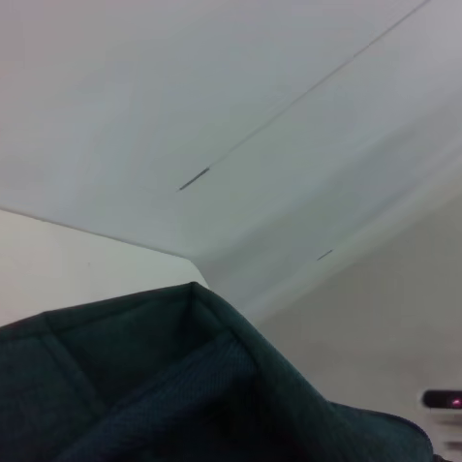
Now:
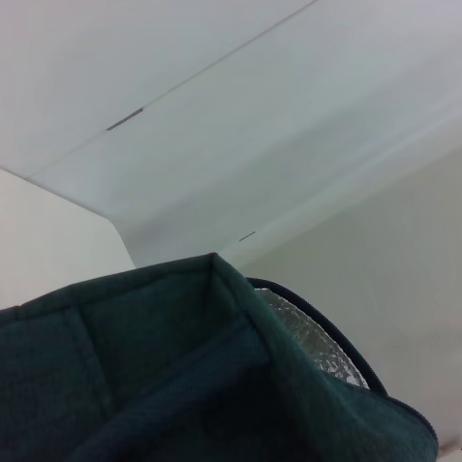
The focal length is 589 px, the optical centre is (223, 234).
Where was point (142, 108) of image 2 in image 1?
[208, 168]
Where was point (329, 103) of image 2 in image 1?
[385, 133]
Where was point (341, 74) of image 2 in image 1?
[392, 108]
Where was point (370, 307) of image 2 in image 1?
[456, 314]
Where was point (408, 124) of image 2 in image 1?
out of view
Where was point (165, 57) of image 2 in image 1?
[222, 127]
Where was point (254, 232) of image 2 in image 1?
[329, 251]
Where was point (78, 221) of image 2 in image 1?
[162, 265]
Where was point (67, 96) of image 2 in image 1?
[142, 170]
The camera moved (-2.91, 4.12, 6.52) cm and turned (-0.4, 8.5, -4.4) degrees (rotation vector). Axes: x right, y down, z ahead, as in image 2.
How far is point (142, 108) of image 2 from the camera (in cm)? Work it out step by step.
Match in image 1: (208, 168)
Lens distortion: small
Corrected for the turn = (208, 168) rotated by (0.4, -8.5, 4.4) degrees = (125, 158)
Shift in y = 158 - 108 = 50 px
Pixels from centre = 158 - 234 = -76 px
Depth = (focal length · move down - pixels from centre · move ahead) / shift = (589 · 4.12 - (-76) · 6.52) / 50 = (2426.68 - (-495.52)) / 50 = 2922.2 / 50 = 58.4 cm
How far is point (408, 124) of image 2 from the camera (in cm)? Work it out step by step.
Match in image 1: out of view, so can't triangulate
Estimated depth ≈ 103.7 cm
